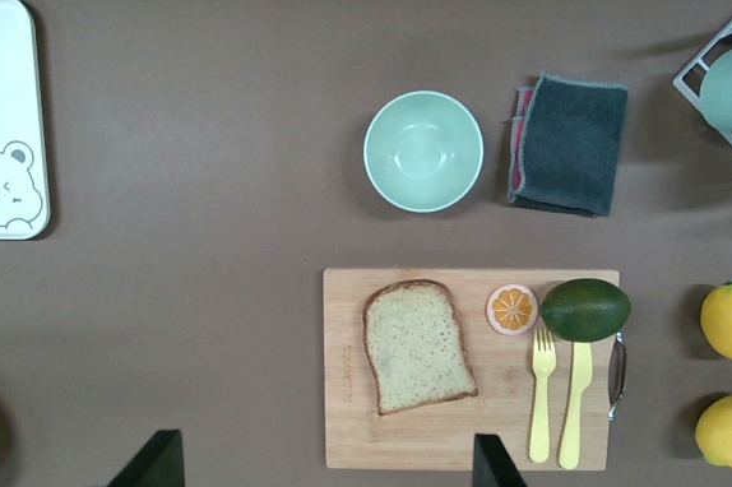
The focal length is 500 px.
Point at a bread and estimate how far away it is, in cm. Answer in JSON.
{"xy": [411, 328], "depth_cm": 56.1}
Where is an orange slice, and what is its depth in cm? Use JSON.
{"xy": [513, 302], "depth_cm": 55.0}
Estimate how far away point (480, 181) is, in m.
0.55
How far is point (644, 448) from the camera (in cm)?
58.5
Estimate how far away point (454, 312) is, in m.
0.56
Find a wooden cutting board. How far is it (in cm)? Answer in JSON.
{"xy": [426, 436], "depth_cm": 57.8}
